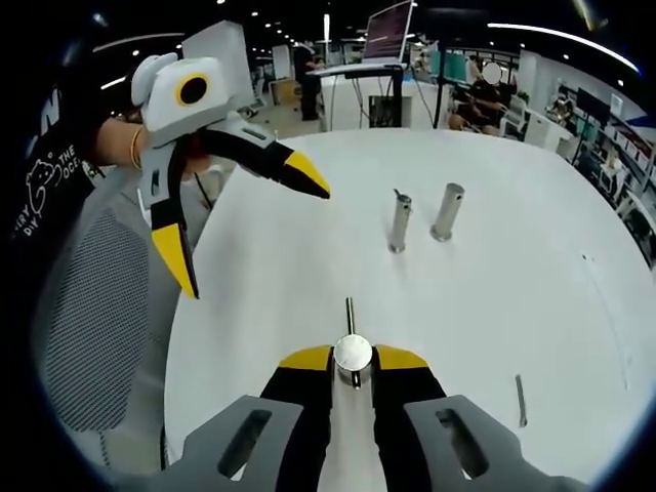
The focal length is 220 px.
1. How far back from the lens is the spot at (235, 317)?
Roughly 18.0 cm.
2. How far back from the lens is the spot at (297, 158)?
Roughly 16.7 cm.
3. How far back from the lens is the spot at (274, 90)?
Roughly 368.0 cm.
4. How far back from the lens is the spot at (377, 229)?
Roughly 24.4 cm.
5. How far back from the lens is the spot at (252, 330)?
Roughly 17.1 cm.
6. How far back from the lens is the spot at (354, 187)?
Roughly 30.3 cm.
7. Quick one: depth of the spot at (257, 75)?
Roughly 317.9 cm.
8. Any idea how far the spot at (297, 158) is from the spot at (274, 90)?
Roughly 513.4 cm.
